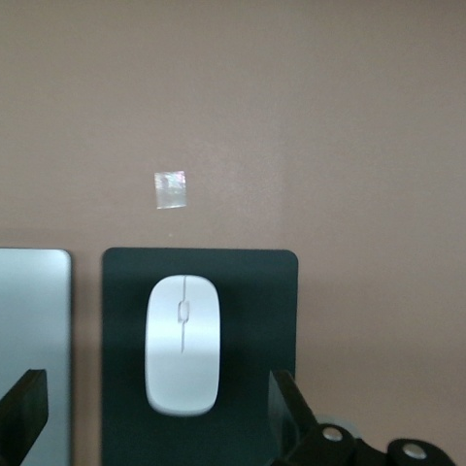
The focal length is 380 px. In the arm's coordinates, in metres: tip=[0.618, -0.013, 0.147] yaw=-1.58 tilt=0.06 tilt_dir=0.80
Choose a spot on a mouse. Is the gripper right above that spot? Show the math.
Mouse: pixel (183, 322)
Spot straight below the gripper: (177, 307)
Offset right in the picture ≈ 0.004 m
Offset up in the picture ≈ -0.012 m
Picture right, in the arm's axes = (cos(yaw), sin(yaw)) = (cos(-1.58), sin(-1.58)) = (-0.009, -1.000)
Picture up, in the arm's axes = (-sin(yaw), cos(yaw)) = (1.000, -0.009)
Move = offset right × picture right + offset up × picture up = 0.004 × (-0.009, -1.000) + (-0.012) × (1.000, -0.009) = (-0.012, -0.004) m
Goal = tip + move = (0.618, -0.013) + (-0.012, -0.004) = (0.606, -0.017) m
Distance to move = √((-0.012)² + (-0.004)²) = 0.013 m
Lined up (within 0.02 m)? 0.013 < 0.02, so yes
